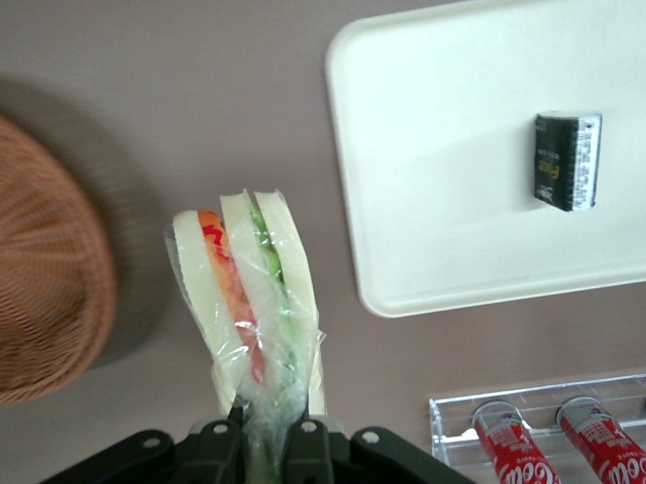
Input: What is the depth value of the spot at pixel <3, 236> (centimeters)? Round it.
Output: about 35 cm
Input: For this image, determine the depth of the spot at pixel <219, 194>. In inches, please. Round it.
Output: about 14 in
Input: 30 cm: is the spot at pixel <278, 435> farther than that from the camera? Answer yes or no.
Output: no
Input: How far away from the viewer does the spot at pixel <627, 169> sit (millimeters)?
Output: about 352 mm
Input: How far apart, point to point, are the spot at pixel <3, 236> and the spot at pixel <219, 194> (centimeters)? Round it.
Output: about 20 cm
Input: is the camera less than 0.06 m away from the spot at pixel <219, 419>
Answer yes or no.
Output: no
